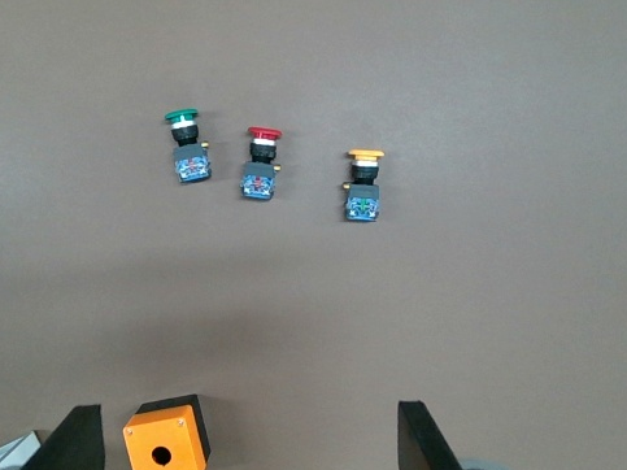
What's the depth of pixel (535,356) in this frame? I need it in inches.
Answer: About 23.6 in from the camera.
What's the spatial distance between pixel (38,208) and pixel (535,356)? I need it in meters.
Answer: My estimate is 0.610 m.
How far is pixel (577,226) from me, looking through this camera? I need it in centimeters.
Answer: I'd say 58.3 cm.
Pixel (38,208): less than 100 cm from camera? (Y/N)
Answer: Y
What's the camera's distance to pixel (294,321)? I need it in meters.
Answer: Maybe 0.593 m.
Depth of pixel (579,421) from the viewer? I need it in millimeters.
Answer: Around 608 mm.
